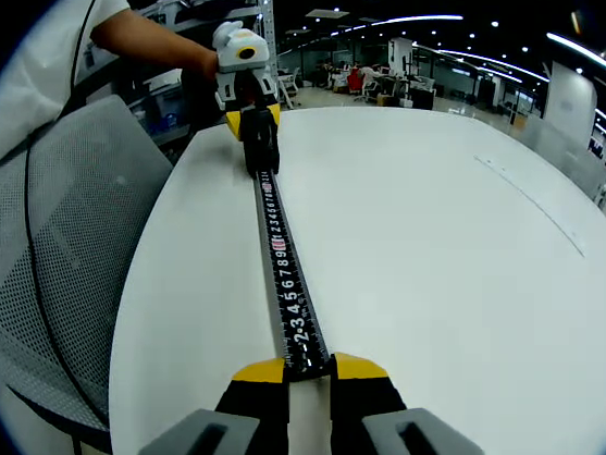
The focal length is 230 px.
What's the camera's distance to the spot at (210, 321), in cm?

14.6

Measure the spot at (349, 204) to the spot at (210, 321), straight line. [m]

0.177

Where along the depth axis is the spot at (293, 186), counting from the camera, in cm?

27.5

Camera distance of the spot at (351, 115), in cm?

56.0

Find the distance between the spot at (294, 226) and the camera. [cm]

21.8

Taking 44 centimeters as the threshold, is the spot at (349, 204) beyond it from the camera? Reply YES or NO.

NO

